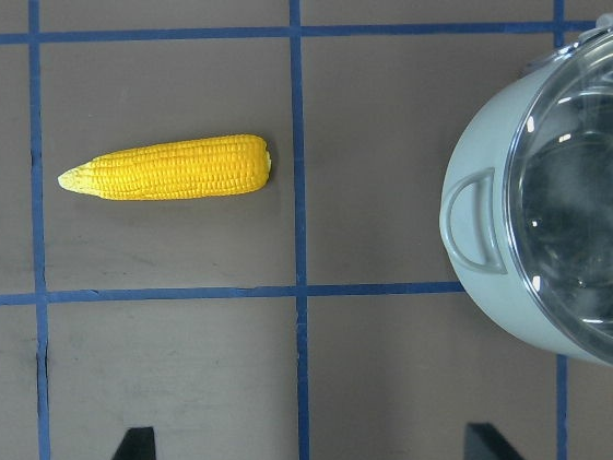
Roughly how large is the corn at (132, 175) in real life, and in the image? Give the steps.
Physical span ≈ 18.3 cm
Opposite edges: (59, 184), (269, 160)
Span in the image = √((269 - 59)² + (184 - 160)²) = 211 px
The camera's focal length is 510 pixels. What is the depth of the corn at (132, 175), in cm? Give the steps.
Distance from the camera = focal length × physical span / span in the image = 510 × 18.3 / 211 = 44.2 cm
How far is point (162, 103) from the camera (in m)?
0.466
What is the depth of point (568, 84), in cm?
33.6
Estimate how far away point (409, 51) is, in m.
0.464
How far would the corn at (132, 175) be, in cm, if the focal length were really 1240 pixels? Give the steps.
Distance from the camera = focal length × physical span / span in the image = 1240 × 18.3 / 211 = 107.5 cm
